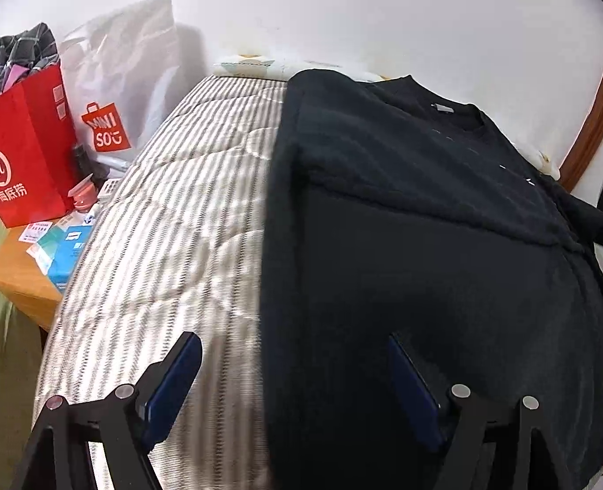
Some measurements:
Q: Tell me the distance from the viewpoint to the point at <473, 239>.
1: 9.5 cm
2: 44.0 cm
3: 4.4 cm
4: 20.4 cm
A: 4
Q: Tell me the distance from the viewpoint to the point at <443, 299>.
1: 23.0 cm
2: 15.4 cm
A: 2
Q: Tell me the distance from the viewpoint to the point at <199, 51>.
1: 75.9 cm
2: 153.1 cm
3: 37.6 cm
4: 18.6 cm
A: 3
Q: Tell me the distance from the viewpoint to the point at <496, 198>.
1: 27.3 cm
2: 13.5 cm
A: 1
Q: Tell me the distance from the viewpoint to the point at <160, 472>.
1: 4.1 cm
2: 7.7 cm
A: 2
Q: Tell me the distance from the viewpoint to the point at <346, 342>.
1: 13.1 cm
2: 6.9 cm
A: 1
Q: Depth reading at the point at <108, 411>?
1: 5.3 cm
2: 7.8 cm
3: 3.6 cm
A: 1
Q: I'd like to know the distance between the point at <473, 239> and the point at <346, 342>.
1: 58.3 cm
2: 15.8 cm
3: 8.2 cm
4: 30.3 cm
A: 2
